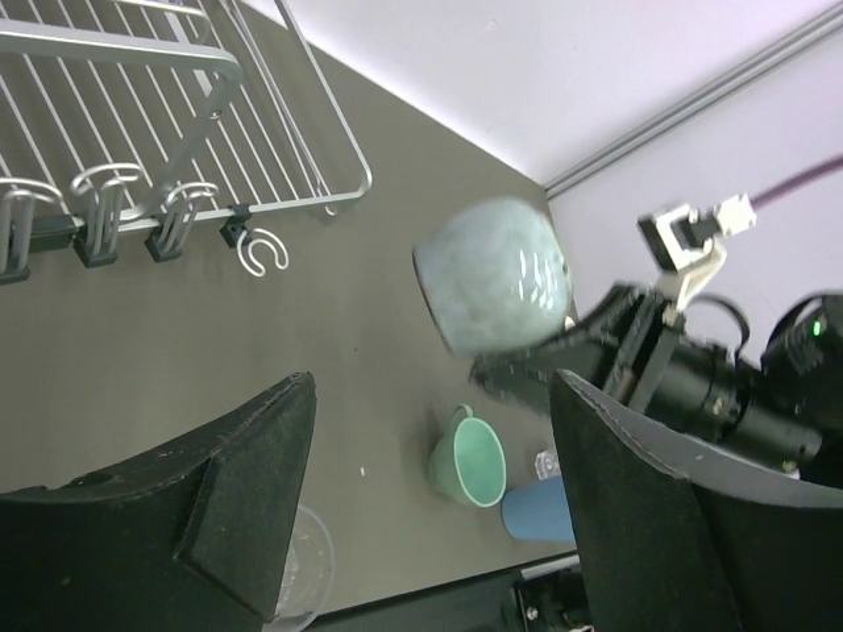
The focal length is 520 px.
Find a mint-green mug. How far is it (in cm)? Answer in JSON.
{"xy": [469, 453], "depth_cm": 60.7}
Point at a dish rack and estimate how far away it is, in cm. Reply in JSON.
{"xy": [150, 119], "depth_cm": 49.2}
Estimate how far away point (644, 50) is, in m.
0.849
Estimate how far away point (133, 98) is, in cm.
48.7
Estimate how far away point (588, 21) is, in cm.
78.4
